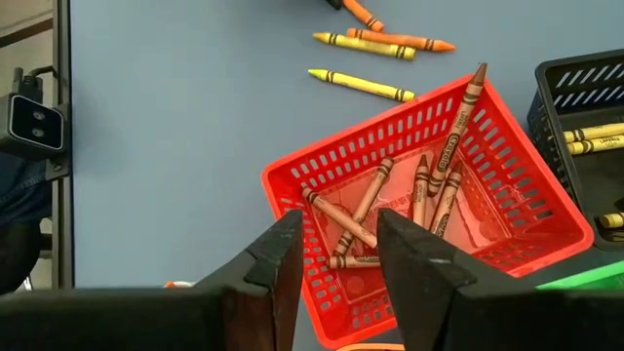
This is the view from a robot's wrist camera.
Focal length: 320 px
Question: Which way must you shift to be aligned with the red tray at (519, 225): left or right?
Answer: right

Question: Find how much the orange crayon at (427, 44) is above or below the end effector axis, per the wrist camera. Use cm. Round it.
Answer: up by 7

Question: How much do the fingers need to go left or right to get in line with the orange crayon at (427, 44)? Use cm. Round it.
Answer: right by 9

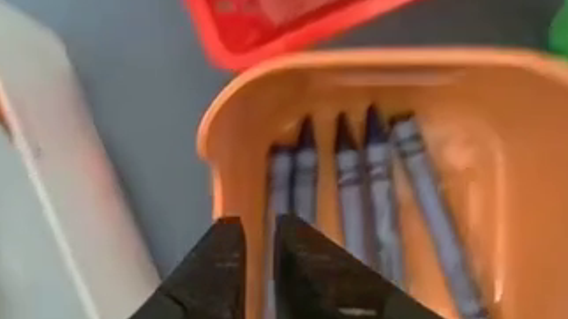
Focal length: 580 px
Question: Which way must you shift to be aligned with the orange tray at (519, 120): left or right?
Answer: right

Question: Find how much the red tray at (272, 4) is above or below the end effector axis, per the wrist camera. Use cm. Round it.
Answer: up by 3

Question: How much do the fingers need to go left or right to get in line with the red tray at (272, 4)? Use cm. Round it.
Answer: right by 1

